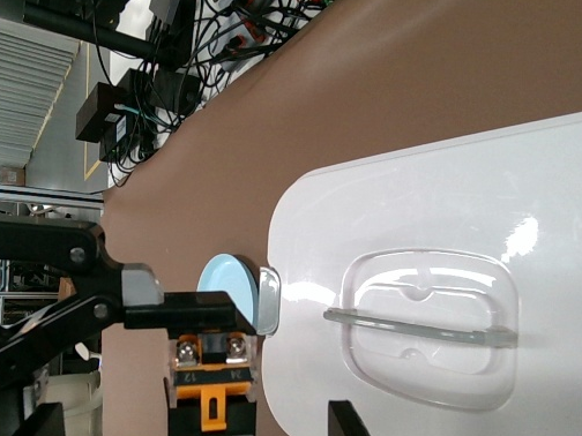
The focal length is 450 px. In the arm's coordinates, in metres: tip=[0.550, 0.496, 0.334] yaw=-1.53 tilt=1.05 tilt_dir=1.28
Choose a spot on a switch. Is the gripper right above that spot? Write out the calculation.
Switch: pixel (210, 400)
Going straight down, the gripper lands at: (474, 373)
Gap right in the picture ≈ 0.011 m (as if seen from straight overhead; perspective puts the point's pixel left of the landing spot)
Gap up in the picture ≈ 0.006 m (as if seen from straight overhead; perspective puts the point's pixel below the landing spot)
Picture right, in the arm's axes = (cos(yaw), sin(yaw)) = (cos(-1.53), sin(-1.53)) = (0.041, -0.999)
Picture up, in the arm's axes = (-sin(yaw), cos(yaw)) = (0.999, 0.041)
Move = gap right × picture right + gap up × picture up = 0.011 × (0.041, -0.999) + 0.006 × (0.999, 0.041) = (0.006, -0.011) m
New position = tip + move = (0.550, 0.496) + (0.006, -0.011) = (0.556, 0.485) m
Length of the move = √(0.006² + (-0.011)²) = 0.013 m
Lined up (within 0.02 m)? 0.013 < 0.02, so yes
